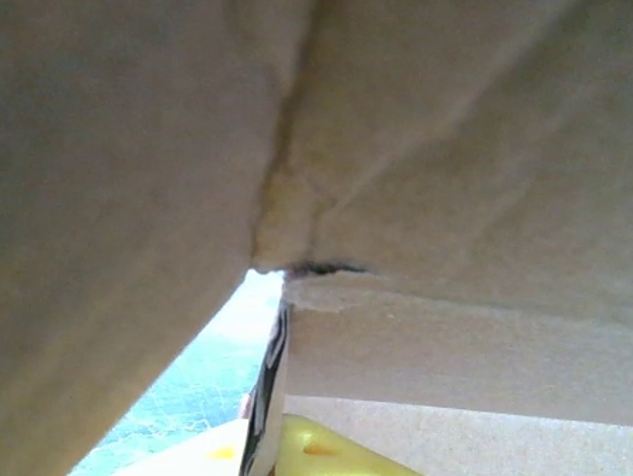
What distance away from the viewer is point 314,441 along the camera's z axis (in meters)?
0.083

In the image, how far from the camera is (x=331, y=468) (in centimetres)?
7.4

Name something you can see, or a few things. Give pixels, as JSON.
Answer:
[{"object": "box wall", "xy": [491, 115]}]

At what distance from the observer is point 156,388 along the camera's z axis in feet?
0.813

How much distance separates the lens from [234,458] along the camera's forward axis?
0.078m
